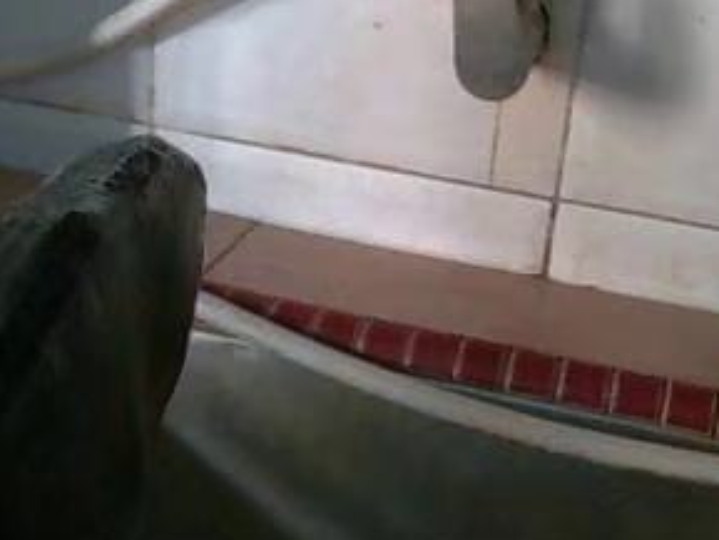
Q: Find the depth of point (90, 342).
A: Around 7.4 centimeters.
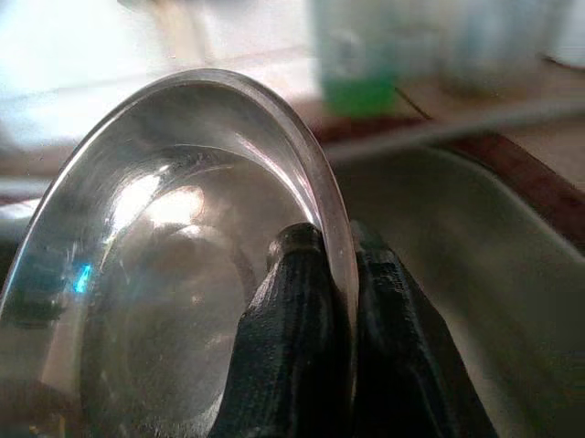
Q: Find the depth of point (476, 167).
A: Around 22.3 centimeters.
